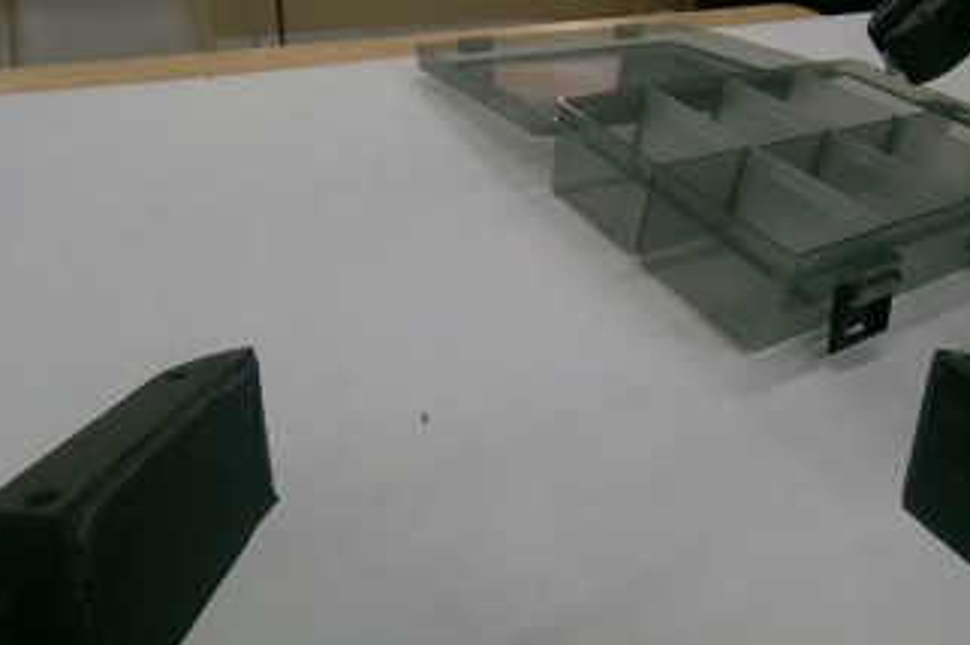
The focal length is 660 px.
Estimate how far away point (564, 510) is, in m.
0.17
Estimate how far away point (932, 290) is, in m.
0.27
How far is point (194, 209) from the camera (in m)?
0.26
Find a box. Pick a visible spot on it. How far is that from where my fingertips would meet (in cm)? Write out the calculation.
Where the fingertips would meet: at (575, 373), depth ≈ 11.2 cm
Box: at (784, 302), depth ≈ 20.6 cm
Forward = object depth - fingertip depth = 20.6 - 11.2 = 9.4 cm
Right of the fingertips ≈ 7.5 cm
Down from the fingertips ≈ -2.1 cm
Total distance = sqrt(forward^2 + right^2 + down^2) = sqrt(9.4^2 + 7.5^2 + (-2.1)^2) = 12.2 cm
